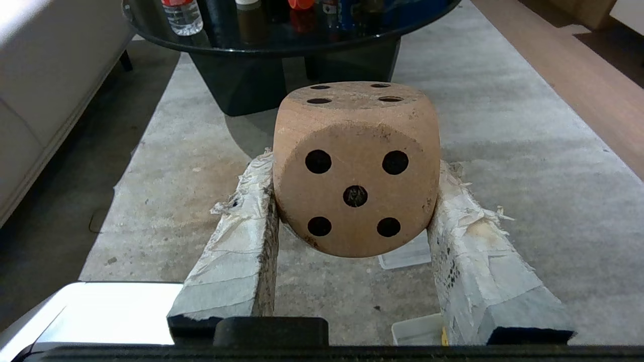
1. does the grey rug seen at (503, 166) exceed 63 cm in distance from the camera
yes
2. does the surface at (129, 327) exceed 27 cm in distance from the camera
yes
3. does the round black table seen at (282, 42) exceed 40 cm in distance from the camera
yes
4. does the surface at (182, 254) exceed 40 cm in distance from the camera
yes
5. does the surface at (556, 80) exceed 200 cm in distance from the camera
no
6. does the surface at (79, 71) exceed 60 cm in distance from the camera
yes
